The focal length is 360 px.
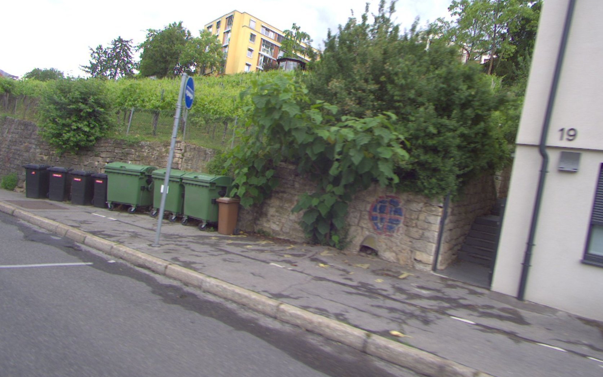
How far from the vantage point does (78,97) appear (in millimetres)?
11910

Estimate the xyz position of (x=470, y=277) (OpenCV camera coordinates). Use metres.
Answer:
(3.53, 1.80, 7.30)

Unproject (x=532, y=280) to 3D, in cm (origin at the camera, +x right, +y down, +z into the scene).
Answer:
(404, 154, 607)

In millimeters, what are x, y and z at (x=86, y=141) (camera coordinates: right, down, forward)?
(-7218, -1535, 12288)

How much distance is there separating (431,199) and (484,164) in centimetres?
129

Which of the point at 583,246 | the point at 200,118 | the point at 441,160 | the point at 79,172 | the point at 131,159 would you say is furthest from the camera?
the point at 200,118

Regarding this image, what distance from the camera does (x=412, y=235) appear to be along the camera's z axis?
754cm

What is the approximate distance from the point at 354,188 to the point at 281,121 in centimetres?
221

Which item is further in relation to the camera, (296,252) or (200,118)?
(200,118)

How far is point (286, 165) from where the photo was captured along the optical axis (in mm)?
9739

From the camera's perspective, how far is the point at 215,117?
13204mm

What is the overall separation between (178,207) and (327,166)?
15.8ft

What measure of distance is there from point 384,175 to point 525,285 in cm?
309

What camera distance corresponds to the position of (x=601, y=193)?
5755 millimetres

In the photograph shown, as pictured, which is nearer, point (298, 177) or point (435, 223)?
point (435, 223)

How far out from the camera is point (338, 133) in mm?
7222

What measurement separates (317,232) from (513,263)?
406 centimetres

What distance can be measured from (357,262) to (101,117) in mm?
10214

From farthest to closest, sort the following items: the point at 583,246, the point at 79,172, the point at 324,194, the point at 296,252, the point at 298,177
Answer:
the point at 79,172
the point at 298,177
the point at 324,194
the point at 296,252
the point at 583,246

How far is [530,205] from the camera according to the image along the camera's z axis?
244 inches

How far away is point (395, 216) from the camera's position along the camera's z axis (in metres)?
7.78

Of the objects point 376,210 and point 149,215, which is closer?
point 376,210

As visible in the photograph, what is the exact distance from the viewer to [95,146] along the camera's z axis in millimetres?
12493
